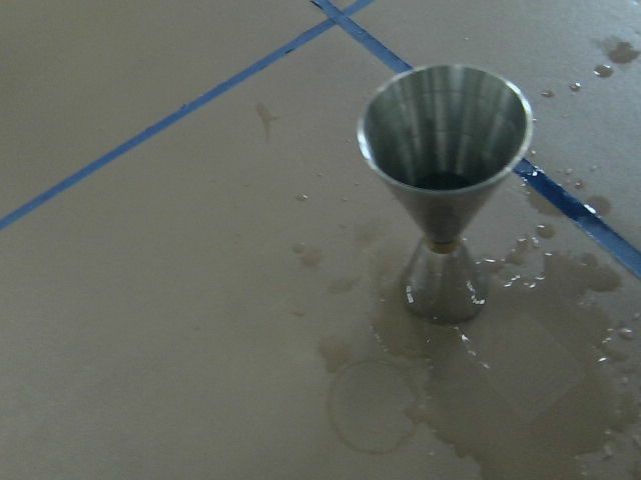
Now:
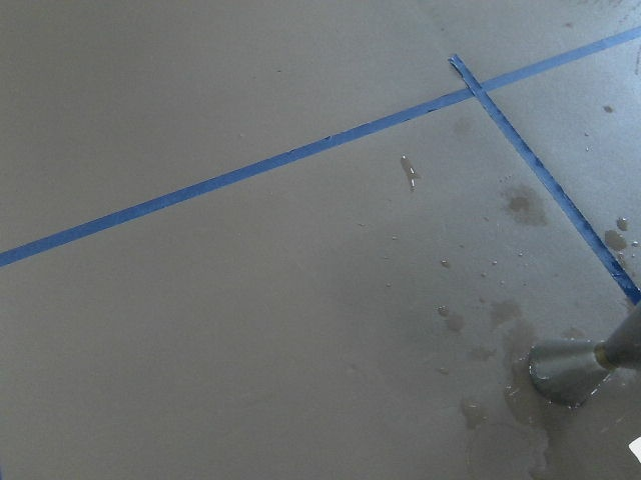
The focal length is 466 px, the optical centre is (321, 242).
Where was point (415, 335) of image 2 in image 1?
[267, 281]
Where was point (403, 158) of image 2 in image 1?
[259, 105]
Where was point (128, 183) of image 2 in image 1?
out of view
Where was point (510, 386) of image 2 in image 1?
[379, 314]
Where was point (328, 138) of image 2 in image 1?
[183, 107]
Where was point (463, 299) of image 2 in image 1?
[322, 230]
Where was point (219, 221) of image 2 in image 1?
[75, 213]
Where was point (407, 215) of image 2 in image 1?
[261, 159]
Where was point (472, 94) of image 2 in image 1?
[333, 23]
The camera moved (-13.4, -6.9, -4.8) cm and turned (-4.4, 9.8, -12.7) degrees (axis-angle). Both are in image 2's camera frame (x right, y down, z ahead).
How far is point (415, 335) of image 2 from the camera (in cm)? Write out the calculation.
In image 1: (267, 281)
Lens distortion: small
Corrected for the turn = (267, 281) rotated by (4.4, -9.8, 12.7) degrees = (181, 224)
Shift in x = 181 - 415 = -234 px
Pixels from centre = 181 - 321 = -140 px
Depth = (focal length * move right - pixels from centre * move ahead) / shift = (466 * (-13.4) - (-140) * (-4.8)) / (-234) = (-6244.4 - 672) / (-234) = -6916.4 / (-234) = 29.6 cm
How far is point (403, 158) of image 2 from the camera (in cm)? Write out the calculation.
In image 1: (259, 105)
Lens distortion: small
Corrected for the turn = (259, 105) rotated by (4.4, -9.8, 12.7) degrees = (211, 40)
Shift in x = 211 - 403 = -192 px
Pixels from centre = 211 - 321 = -110 px
Depth = (focal length * move right - pixels from centre * move ahead) / shift = (466 * (-13.4) - (-110) * (-4.8)) / (-192) = (-6244.4 - 528) / (-192) = -6772.4 / (-192) = 35.3 cm
